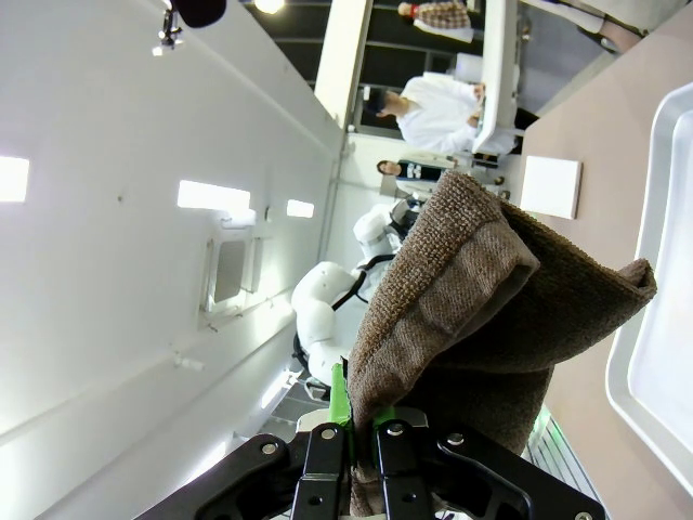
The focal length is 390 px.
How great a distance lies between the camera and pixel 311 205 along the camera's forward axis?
4804mm

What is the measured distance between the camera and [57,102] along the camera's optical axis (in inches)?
51.67

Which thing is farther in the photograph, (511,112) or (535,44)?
(535,44)

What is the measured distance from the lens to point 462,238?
0.097 metres

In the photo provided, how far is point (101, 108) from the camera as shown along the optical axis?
1578 mm

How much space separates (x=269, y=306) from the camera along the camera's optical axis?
13.396 ft

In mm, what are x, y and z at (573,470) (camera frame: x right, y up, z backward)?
(323, -288, -445)

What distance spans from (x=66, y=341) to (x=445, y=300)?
2109mm

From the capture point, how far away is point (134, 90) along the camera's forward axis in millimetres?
1763

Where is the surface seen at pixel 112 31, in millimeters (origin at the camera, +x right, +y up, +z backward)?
(-1158, 1167, -1467)

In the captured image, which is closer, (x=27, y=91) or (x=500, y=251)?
(x=500, y=251)

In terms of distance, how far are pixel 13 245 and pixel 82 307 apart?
1.825 ft

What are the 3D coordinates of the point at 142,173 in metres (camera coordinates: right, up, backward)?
(-1.151, 0.530, -1.999)

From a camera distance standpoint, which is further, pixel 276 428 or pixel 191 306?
pixel 276 428

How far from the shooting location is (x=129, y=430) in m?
2.133

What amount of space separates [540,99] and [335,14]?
3500mm

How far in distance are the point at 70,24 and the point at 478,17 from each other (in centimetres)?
430.8

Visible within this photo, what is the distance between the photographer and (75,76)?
1.358m

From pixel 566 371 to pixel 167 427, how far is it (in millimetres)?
2802

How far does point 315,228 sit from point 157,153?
10.138 ft

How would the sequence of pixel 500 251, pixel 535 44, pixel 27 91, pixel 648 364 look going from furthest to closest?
pixel 535 44 > pixel 27 91 > pixel 648 364 > pixel 500 251

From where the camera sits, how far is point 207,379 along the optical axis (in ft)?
10.022

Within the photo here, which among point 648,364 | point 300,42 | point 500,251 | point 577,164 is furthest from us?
point 300,42
